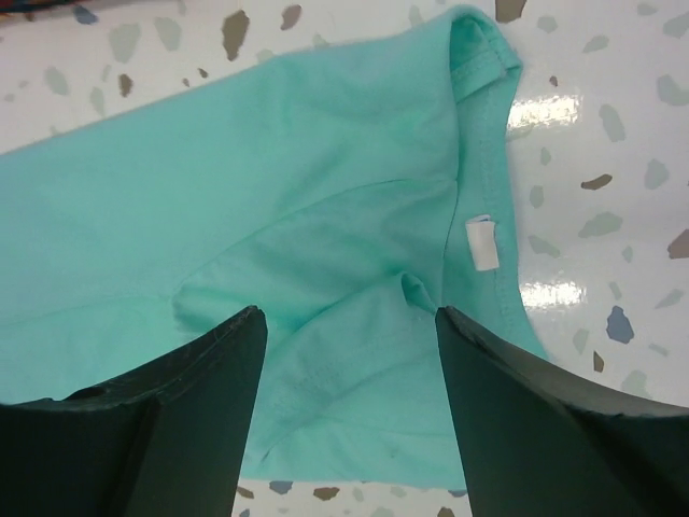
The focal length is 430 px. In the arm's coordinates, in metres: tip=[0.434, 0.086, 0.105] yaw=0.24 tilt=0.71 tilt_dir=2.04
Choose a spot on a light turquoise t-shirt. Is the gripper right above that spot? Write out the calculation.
Light turquoise t-shirt: pixel (307, 187)
Going straight down, the gripper lands at: (383, 265)
Error right in the picture ≈ -0.043 m
Error up in the picture ≈ 0.043 m
Picture right, in the arm's axes = (cos(yaw), sin(yaw)) = (cos(0.24), sin(0.24)) = (0.971, 0.238)
Picture up, in the arm's axes = (-sin(yaw), cos(yaw)) = (-0.238, 0.971)
Move = error right × picture right + error up × picture up = -0.043 × (0.971, 0.238) + 0.043 × (-0.238, 0.971) = (-0.052, 0.032) m
Goal = tip + move = (0.434, 0.086) + (-0.052, 0.032) = (0.382, 0.118) m
Distance to move = √((-0.052)² + 0.032²) = 0.061 m
Lined up (within 0.02 m)? 0.061 ≥ 0.02, so no
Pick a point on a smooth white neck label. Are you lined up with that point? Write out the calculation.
Smooth white neck label: pixel (479, 226)
Going straight down, the gripper lands at: (383, 265)
Error right in the picture ≈ 0.051 m
Error up in the picture ≈ 0.024 m
Picture right, in the arm's axes = (cos(yaw), sin(yaw)) = (cos(0.24), sin(0.24)) = (0.971, 0.238)
Picture up, in the arm's axes = (-sin(yaw), cos(yaw)) = (-0.238, 0.971)
Move = error right × picture right + error up × picture up = 0.051 × (0.971, 0.238) + 0.024 × (-0.238, 0.971) = (0.044, 0.035) m
Goal = tip + move = (0.434, 0.086) + (0.044, 0.035) = (0.478, 0.121) m
Distance to move = √(0.044² + 0.035²) = 0.056 m
Lined up (within 0.02 m)? 0.056 ≥ 0.02, so no
